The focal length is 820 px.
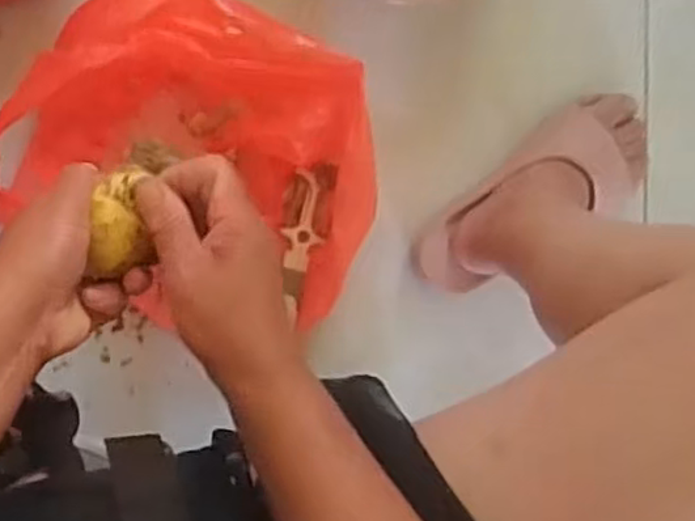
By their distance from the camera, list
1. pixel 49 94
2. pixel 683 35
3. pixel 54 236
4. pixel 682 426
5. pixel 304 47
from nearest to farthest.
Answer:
pixel 682 426 → pixel 54 236 → pixel 49 94 → pixel 304 47 → pixel 683 35

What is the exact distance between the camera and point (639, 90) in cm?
85.4

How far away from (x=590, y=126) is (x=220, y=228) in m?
0.468

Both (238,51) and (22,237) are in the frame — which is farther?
(238,51)

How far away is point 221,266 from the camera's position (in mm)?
408

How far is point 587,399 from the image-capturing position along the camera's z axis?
38.7 centimetres

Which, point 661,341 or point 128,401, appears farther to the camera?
point 128,401

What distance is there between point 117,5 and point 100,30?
0.087 ft

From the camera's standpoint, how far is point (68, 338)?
41.0 centimetres

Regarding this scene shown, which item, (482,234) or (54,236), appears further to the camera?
(482,234)

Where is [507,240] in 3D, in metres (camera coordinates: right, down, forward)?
(0.122, -0.018, 0.712)

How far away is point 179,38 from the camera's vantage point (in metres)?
0.636

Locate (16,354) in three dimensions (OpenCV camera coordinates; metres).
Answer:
(-0.161, 0.046, 0.381)

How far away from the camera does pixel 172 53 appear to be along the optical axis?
2.087 feet

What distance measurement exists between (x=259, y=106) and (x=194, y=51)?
0.072 metres

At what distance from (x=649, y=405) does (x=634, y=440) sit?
0.053ft

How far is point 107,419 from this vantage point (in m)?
0.720

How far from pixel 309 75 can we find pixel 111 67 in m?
0.160

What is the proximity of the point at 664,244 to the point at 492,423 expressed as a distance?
4.79 inches

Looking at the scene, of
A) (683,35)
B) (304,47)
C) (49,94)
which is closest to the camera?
(49,94)

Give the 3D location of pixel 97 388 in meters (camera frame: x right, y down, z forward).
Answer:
(-0.224, 0.114, 0.715)

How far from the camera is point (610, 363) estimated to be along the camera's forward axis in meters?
0.392

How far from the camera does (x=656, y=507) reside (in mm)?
373
